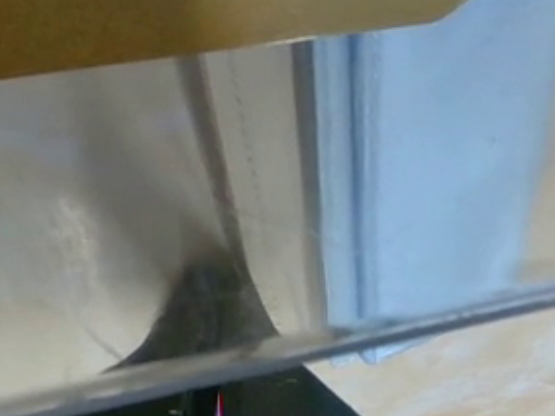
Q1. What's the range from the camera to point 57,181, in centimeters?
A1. Maybe 12.0 centimeters.

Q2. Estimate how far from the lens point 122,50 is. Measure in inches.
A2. 2.5 inches or so.

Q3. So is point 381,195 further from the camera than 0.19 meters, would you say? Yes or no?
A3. No.

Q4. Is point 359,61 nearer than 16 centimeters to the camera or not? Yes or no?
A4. Yes.

